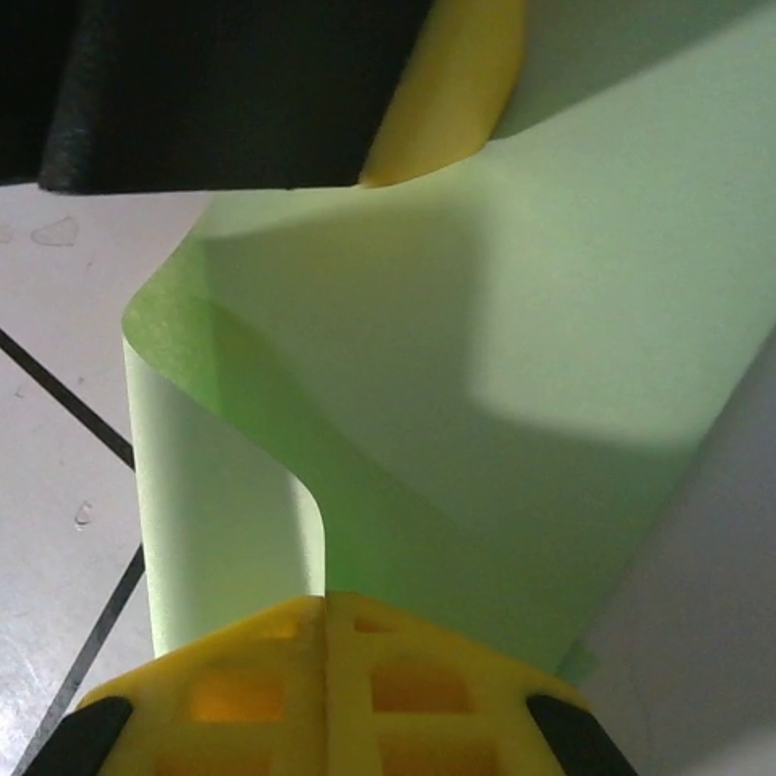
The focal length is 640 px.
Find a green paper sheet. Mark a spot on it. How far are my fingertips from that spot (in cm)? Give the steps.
Where the fingertips would meet: pixel (324, 630), depth ≈ 9.3 cm
Green paper sheet: pixel (469, 367), depth ≈ 10.1 cm
Ahead = object depth − fingertip depth = 10.1 − 9.3 = 0.8 cm
Right of the fingertips ≈ 2.3 cm
Down from the fingertips ≈ -3.9 cm
Straight-line distance = √(ahead² + right² + down²) = √(0.8² + 2.3² + (-3.9)²) = 4.6 cm
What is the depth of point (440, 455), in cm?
10.2
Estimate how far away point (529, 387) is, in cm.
9.7
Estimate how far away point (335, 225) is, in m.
0.115
